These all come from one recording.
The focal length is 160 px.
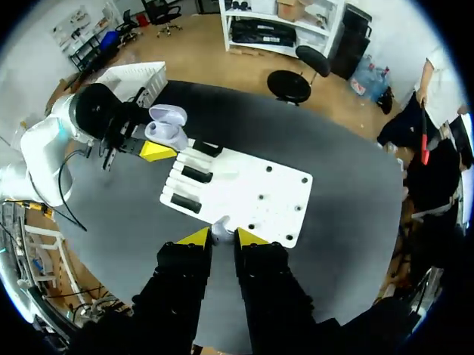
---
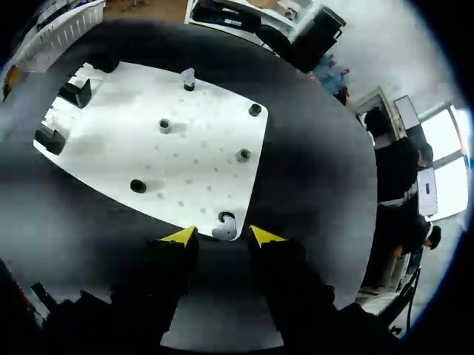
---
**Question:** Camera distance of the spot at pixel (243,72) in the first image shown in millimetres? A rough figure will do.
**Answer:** 1416

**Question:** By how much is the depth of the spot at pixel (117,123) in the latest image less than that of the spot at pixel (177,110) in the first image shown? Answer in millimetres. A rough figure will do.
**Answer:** 23

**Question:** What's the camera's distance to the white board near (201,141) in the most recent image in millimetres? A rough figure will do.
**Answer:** 148

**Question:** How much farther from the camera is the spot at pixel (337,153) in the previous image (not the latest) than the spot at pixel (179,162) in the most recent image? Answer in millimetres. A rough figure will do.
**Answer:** 207

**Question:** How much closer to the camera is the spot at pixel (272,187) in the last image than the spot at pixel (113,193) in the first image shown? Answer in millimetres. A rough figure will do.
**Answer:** 159

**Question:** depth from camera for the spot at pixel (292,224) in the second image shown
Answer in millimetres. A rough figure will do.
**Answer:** 166

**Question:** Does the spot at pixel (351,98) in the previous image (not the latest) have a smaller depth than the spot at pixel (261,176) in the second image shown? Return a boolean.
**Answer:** false

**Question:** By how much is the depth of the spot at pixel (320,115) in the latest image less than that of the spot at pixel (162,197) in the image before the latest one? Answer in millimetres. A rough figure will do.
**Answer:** 83

